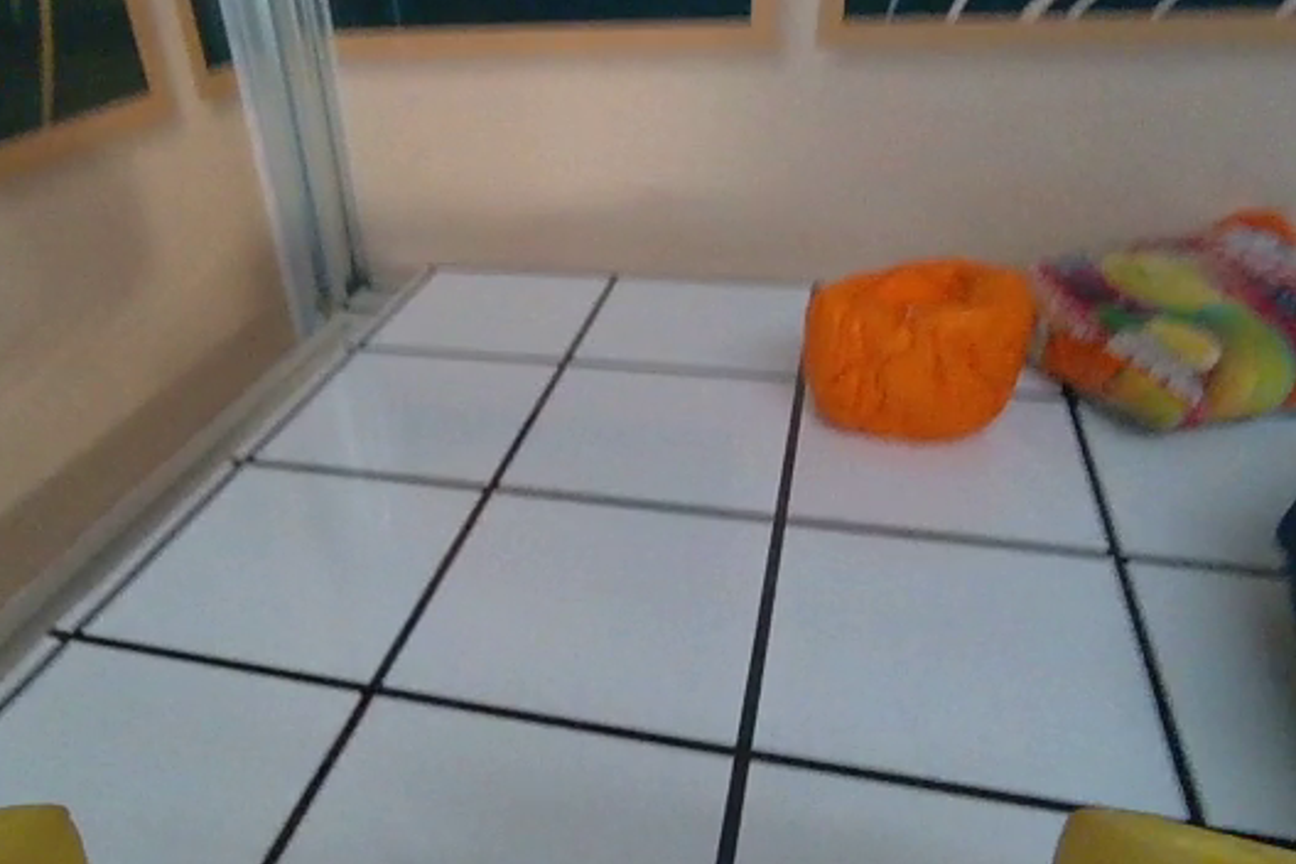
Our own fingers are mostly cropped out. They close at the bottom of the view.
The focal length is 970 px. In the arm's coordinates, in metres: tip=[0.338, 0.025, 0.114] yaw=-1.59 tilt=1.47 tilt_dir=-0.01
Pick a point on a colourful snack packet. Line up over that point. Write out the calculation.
Colourful snack packet: pixel (1194, 330)
Going straight down, the gripper lands: below the picture
Error right in the picture ≈ 0.222 m
Error up in the picture ≈ 0.262 m
Picture right, in the arm's axes = (cos(yaw), sin(yaw)) = (cos(-1.59), sin(-1.59)) = (-0.019, -1.000)
Picture up, in the arm's axes = (-sin(yaw), cos(yaw)) = (1.000, -0.019)
Move = error right × picture right + error up × picture up = 0.222 × (-0.019, -1.000) + 0.262 × (1.000, -0.019) = (0.258, -0.227) m
Target = tip + move = (0.338, 0.025) + (0.258, -0.227) = (0.596, -0.202) m
Distance to move = √(0.258² + (-0.227)²) = 0.344 m
Lined up before moving (within 0.02 m)? 0.344 ≥ 0.02, so no
